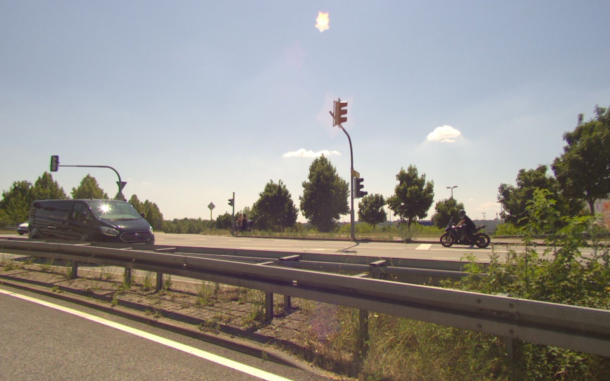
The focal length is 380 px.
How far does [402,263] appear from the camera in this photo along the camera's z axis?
10785 millimetres

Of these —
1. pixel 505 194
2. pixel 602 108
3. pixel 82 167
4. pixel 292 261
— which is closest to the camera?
pixel 292 261

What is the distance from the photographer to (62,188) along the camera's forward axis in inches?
2113

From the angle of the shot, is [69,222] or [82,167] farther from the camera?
[82,167]

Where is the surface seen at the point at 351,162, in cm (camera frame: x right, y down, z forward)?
(273, -159, 2238)

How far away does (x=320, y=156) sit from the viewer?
41349mm

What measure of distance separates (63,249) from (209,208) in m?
31.7

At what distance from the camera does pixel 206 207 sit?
38520mm

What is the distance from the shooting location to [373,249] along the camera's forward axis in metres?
15.7

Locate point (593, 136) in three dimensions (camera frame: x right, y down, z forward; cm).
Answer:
(1698, -306, 2331)

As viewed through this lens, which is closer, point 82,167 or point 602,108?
point 602,108

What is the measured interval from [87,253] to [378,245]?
548 inches

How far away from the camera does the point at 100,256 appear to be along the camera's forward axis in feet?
21.1

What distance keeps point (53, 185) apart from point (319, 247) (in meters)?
51.5

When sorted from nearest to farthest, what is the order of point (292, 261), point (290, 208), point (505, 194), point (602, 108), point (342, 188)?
1. point (292, 261)
2. point (602, 108)
3. point (505, 194)
4. point (342, 188)
5. point (290, 208)

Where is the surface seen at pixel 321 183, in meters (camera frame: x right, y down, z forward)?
(1.67, -0.68, 38.36)

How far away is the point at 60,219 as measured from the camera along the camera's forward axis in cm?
1184

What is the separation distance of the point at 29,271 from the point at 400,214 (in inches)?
1468

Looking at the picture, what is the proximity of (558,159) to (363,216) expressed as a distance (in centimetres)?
3001

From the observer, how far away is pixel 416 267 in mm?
9820

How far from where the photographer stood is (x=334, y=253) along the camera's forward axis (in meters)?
14.1

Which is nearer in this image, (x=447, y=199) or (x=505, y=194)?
(x=505, y=194)

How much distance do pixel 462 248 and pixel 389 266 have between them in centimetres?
756
